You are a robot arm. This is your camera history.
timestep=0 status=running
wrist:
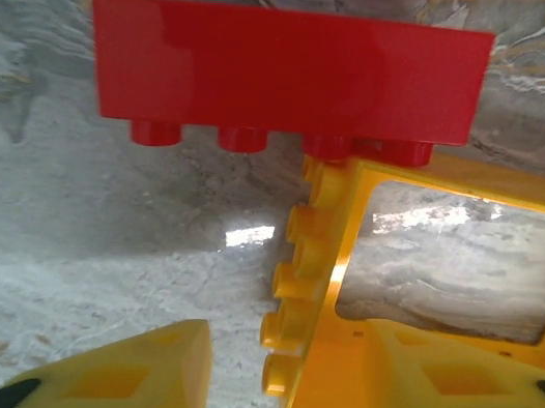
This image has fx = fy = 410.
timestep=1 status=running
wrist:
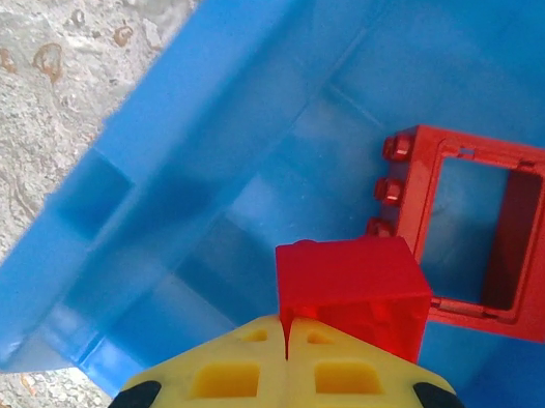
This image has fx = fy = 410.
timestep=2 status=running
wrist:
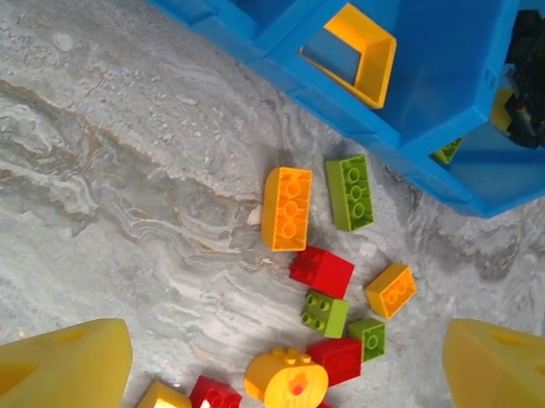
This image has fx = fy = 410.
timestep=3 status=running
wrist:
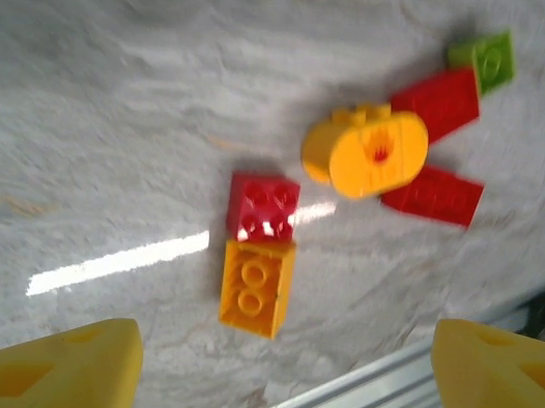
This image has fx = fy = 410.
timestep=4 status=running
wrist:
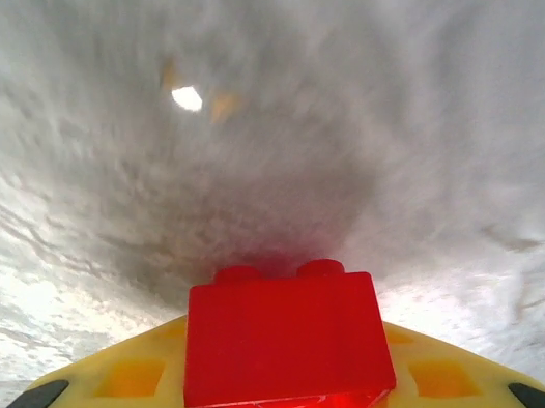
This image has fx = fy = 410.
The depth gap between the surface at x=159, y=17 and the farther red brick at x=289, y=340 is two centimetres.
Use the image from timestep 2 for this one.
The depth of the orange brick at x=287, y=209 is thirty-two centimetres.
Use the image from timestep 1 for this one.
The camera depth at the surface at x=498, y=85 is sixteen centimetres.
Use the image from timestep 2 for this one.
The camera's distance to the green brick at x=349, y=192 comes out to thirty-five centimetres.
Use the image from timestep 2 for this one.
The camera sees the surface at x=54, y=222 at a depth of twenty-four centimetres.
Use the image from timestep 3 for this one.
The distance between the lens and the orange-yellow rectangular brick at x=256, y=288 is twenty-one centimetres.
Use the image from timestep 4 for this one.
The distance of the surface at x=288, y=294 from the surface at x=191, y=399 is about two centimetres.
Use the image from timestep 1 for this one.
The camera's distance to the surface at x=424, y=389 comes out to six centimetres.
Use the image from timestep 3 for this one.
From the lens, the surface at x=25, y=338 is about twenty centimetres away.
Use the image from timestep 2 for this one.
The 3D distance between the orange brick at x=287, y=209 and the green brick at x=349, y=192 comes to six centimetres.
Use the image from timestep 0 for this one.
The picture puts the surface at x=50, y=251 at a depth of eleven centimetres.
